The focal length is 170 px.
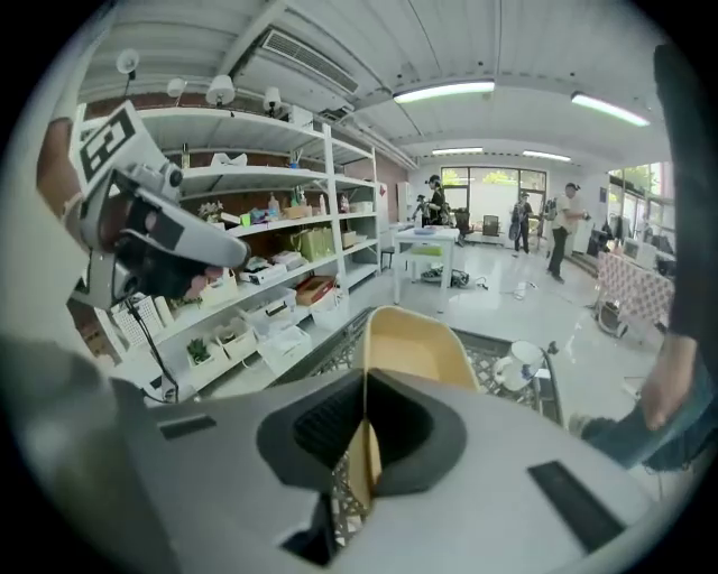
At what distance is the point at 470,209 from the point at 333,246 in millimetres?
5185

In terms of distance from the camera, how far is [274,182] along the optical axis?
4.338 feet

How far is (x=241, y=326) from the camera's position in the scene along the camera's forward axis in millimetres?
1175

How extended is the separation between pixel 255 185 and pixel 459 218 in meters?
5.490

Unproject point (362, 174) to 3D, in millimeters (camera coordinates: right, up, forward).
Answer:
(-57, 2190, 2996)

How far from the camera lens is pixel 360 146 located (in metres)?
2.838

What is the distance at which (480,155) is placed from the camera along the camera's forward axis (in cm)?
384.8

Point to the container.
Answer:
(415,343)

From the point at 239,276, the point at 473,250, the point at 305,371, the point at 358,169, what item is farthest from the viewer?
the point at 473,250

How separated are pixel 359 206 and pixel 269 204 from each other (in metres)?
1.128

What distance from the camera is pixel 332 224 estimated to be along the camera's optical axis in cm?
171.2

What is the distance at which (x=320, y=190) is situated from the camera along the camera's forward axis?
7.139 feet

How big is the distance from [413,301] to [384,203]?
1.753 m

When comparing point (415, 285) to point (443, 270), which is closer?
point (443, 270)

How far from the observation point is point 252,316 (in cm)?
103.7

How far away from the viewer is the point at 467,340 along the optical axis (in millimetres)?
430

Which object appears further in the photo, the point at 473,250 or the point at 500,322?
the point at 473,250

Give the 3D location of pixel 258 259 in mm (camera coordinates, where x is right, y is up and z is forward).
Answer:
(-892, 213, 1266)
